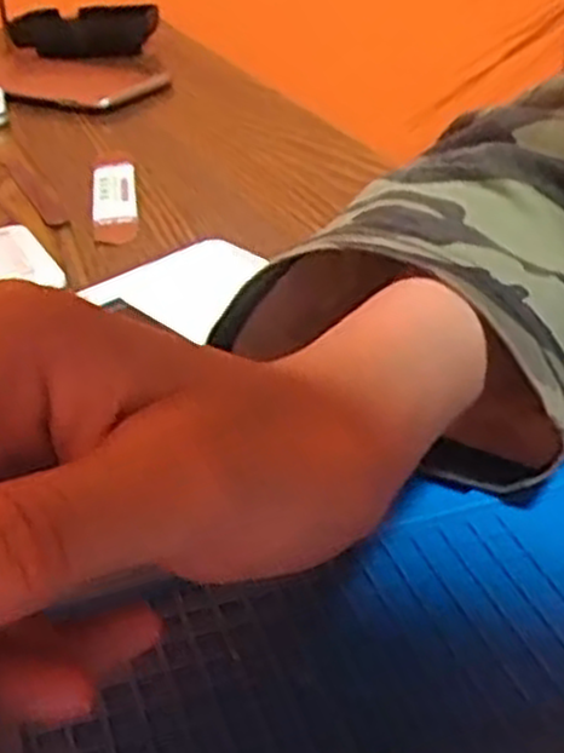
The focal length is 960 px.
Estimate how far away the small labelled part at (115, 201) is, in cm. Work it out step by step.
Endpoints: (111, 160), (117, 245)
Physical size ≈ 4.1 cm
Size in the image = √((117 − 111)² + (245 − 160)²) = 85 px
Depth = focal length × physical size / size in the image = 960 × 4.1 / 85 = 46.3 cm
